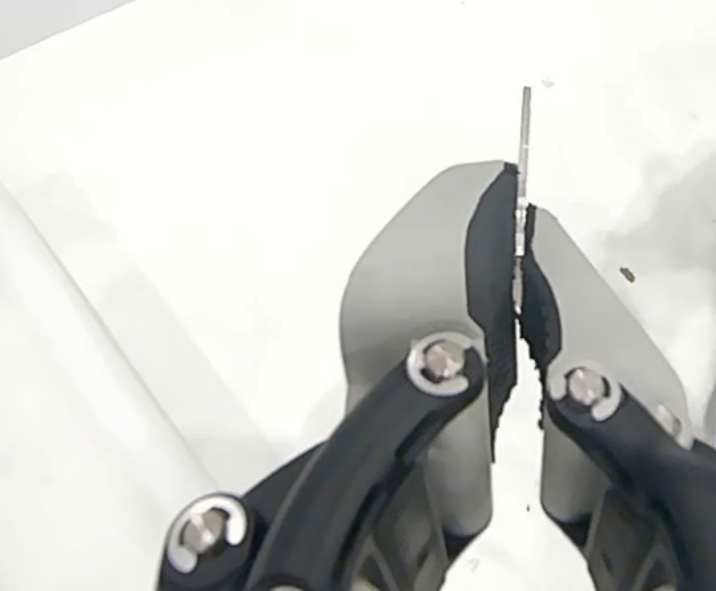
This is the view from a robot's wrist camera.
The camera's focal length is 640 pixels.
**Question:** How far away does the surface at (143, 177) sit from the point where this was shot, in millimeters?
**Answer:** Measured from the camera, the surface at (143, 177) is 355 mm away.

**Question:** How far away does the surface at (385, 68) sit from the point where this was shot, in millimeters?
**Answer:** Measured from the camera, the surface at (385, 68) is 382 mm away.

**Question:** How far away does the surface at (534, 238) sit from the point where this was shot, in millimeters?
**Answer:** Measured from the camera, the surface at (534, 238) is 114 mm away.

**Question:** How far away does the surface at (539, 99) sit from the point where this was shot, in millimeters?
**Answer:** Measured from the camera, the surface at (539, 99) is 379 mm away.

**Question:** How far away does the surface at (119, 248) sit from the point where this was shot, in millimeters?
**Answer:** Measured from the camera, the surface at (119, 248) is 343 mm away.

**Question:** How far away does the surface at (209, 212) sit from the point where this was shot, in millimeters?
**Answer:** Measured from the camera, the surface at (209, 212) is 350 mm away.

